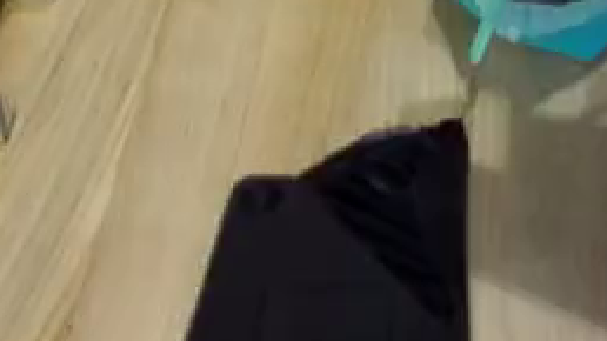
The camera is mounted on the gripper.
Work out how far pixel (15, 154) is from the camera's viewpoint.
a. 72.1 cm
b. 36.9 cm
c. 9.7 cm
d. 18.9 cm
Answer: b
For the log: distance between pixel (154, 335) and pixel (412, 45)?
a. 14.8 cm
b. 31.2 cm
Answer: a
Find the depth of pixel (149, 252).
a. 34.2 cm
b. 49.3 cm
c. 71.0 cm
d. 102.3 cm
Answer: a
